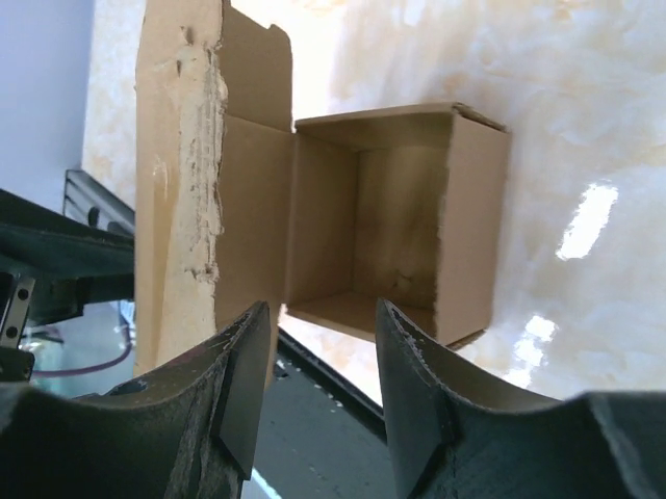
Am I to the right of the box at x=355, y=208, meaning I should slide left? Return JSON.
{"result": false}
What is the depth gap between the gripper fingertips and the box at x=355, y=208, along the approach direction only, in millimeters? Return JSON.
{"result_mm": 123}
